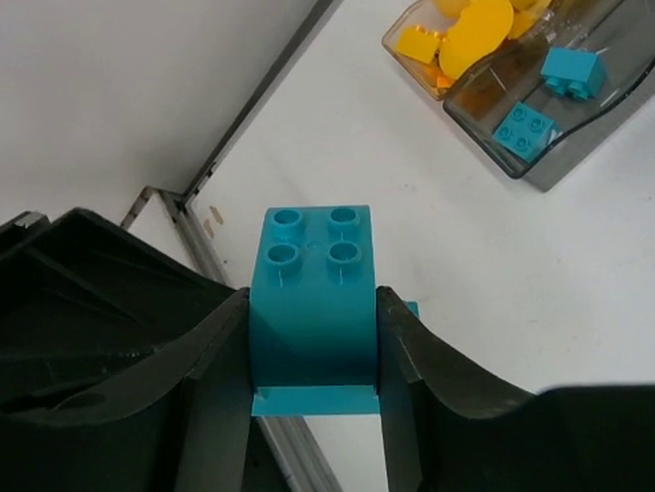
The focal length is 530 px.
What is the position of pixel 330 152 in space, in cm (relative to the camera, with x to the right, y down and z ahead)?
(0.3, -8.9, 49.8)

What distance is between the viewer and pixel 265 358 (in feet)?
0.420

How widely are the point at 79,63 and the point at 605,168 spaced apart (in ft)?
1.584

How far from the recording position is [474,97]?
1.226 ft

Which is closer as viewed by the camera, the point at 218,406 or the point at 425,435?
the point at 425,435

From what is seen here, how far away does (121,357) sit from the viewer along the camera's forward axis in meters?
0.151

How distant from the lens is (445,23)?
15.68 inches

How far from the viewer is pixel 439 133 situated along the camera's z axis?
429 mm

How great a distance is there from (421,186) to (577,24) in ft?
0.535

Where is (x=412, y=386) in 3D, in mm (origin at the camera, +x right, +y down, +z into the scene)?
(13, 21, 78)

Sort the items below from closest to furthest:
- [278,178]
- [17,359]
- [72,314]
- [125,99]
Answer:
[17,359]
[72,314]
[278,178]
[125,99]

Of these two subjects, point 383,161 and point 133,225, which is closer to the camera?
point 383,161

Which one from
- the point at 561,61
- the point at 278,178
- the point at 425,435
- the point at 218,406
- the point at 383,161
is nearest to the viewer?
the point at 425,435

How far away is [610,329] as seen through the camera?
0.335m

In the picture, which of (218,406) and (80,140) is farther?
(80,140)

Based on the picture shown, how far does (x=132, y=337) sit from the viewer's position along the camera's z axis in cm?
15.7

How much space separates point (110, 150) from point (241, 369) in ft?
1.859

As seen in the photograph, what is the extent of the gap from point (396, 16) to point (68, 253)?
39.0 centimetres

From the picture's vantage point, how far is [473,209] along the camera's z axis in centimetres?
40.2

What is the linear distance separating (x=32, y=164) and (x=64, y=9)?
17.9 centimetres

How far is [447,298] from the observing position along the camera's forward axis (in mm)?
407

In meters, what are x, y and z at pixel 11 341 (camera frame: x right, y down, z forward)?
(-0.093, 0.028, 0.155)

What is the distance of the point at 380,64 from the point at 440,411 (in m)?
0.453
